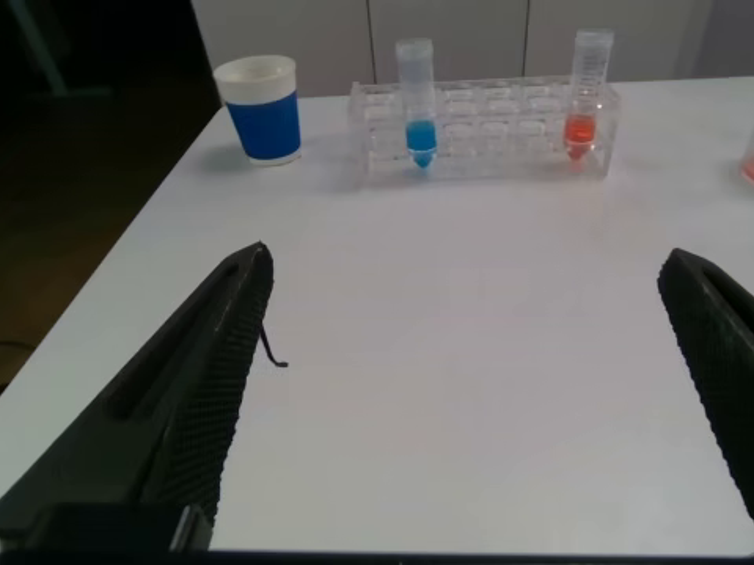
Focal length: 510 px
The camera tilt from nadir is 49 deg.
